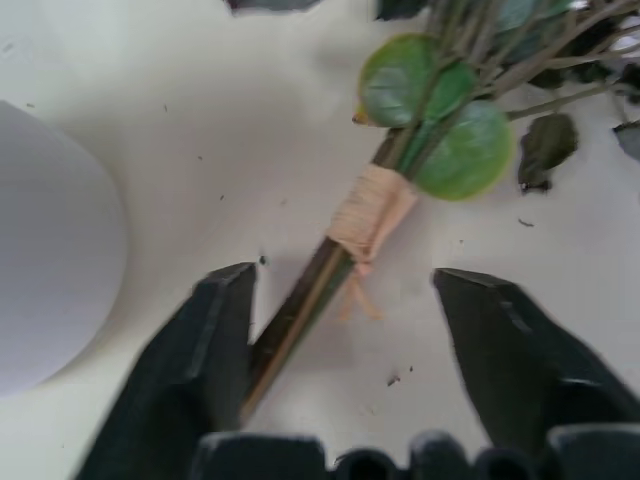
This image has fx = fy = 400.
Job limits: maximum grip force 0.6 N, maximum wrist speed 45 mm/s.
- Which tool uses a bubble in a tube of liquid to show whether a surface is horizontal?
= A spirit level
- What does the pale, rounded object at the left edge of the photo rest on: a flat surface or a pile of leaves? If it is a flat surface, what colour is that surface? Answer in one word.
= White
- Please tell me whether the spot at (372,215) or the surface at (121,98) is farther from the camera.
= surface at (121,98)
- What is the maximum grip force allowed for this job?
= 0.6 N
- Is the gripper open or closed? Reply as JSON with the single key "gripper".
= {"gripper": "open"}
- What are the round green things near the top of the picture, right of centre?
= Leaves
